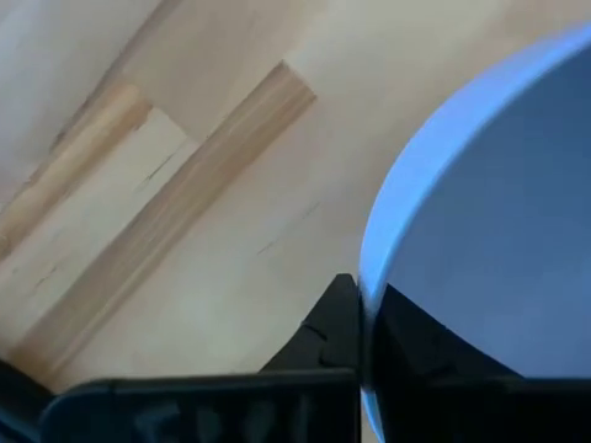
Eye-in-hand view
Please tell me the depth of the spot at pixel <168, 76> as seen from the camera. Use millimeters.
around 208 mm
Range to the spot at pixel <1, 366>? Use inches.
around 9.4 in
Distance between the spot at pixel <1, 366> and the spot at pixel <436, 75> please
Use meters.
around 0.291 m
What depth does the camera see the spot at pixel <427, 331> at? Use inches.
around 2.8 in
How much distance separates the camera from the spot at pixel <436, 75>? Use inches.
around 8.2 in
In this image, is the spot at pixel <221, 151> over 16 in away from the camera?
no
